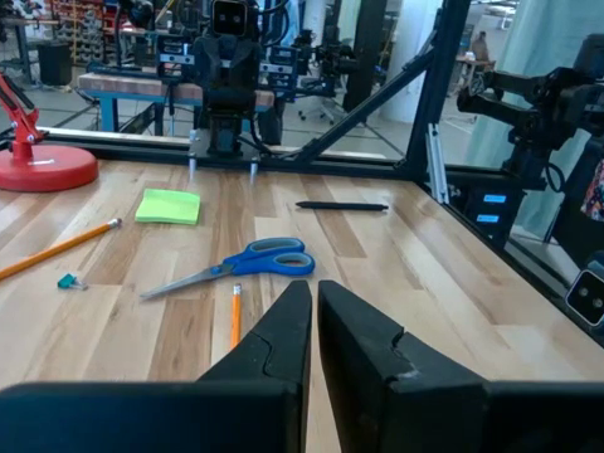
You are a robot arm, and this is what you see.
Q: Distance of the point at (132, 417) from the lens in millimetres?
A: 34 millimetres
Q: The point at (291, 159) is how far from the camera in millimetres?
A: 756 millimetres
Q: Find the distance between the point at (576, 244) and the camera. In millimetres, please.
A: 2379 millimetres
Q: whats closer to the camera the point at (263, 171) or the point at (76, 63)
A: The point at (263, 171)
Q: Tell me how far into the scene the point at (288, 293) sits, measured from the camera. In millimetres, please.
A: 95 millimetres
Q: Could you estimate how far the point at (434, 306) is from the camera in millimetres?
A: 415 millimetres
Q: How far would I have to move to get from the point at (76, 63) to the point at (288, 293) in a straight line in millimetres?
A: 6560 millimetres
